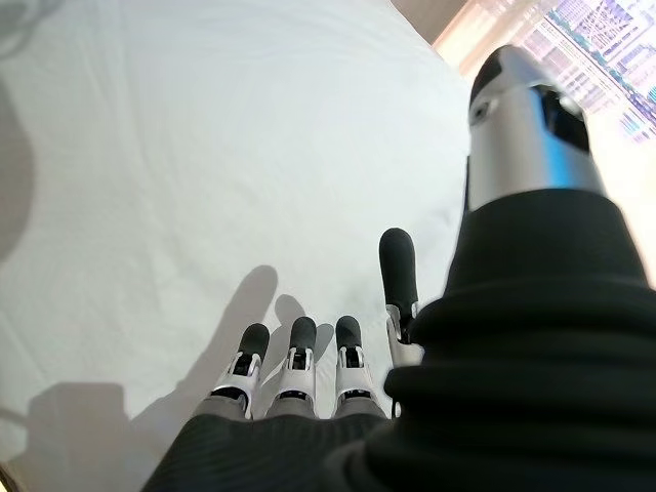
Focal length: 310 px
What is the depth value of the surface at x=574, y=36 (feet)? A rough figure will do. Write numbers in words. six feet
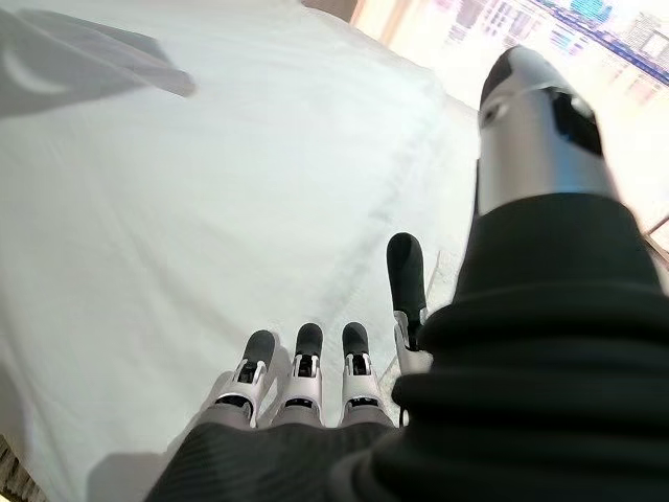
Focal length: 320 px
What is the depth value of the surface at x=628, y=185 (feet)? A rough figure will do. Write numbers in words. eight feet
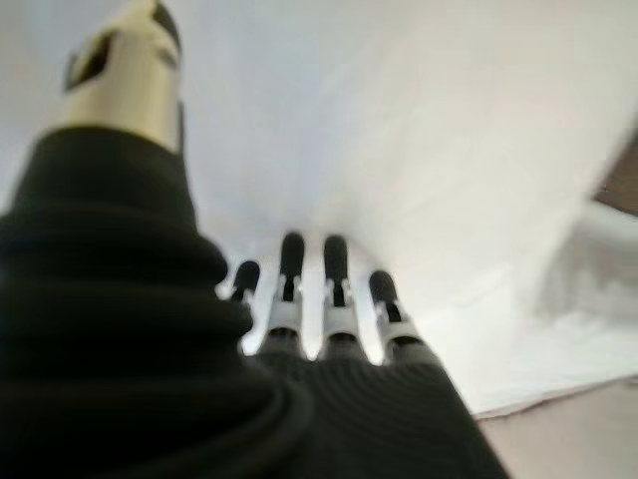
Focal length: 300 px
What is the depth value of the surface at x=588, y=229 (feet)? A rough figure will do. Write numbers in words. one foot
